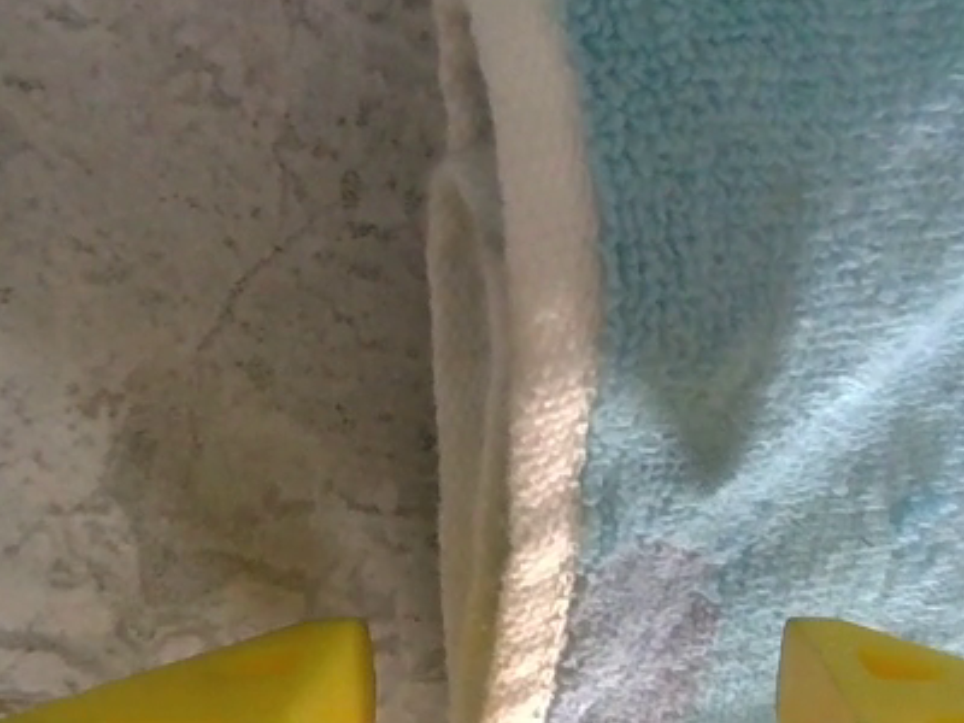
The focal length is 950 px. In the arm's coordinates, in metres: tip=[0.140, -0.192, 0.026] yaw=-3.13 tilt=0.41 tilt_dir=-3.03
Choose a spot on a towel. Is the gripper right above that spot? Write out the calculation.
Towel: at (873, 242)
Going straight down, the gripper lands at: (567, 658)
Gap right in the picture ≈ 0.029 m
Gap up in the picture ≈ 0.041 m
Picture right, in the arm's axes = (cos(yaw), sin(yaw)) = (cos(-3.13), sin(-3.13)) = (-1.000, -0.012)
Picture up, in the arm's axes = (-sin(yaw), cos(yaw)) = (0.012, -1.000)
Move = gap right × picture right + gap up × picture up = 0.029 × (-1.000, -0.012) + 0.041 × (0.012, -1.000) = (-0.029, -0.041) m
New position = tip + move = (0.140, -0.192) + (-0.029, -0.041) = (0.111, -0.233) m
Distance to move = √((-0.029)² + (-0.041)²) = 0.050 m
Lined up (within 0.02 m)? 0.050 ≥ 0.02, so no
